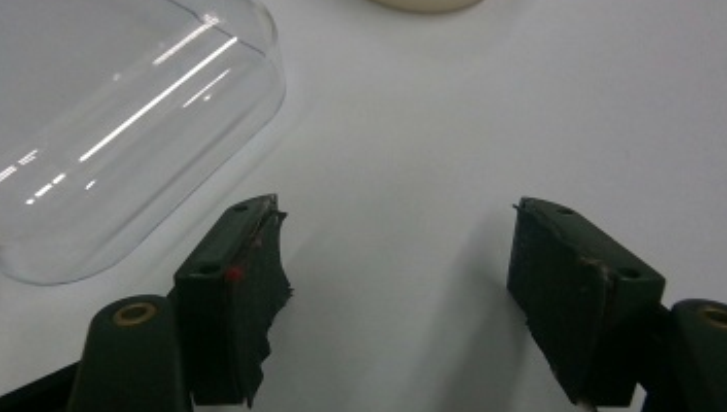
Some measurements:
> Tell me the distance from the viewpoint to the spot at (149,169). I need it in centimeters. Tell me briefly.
The estimated depth of the spot at (149,169) from the camera is 12.2 cm.
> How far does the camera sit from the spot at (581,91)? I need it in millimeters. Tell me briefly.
From the lens, the spot at (581,91) is about 144 mm away.
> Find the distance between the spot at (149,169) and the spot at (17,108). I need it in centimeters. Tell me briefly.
The distance from the spot at (149,169) to the spot at (17,108) is 4.9 cm.
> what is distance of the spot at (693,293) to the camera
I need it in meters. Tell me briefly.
The spot at (693,293) sits 0.111 m from the camera.
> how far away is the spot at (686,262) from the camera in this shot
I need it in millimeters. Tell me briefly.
Relative to the camera, the spot at (686,262) sits at a depth of 115 mm.
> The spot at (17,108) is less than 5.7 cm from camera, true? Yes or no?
no
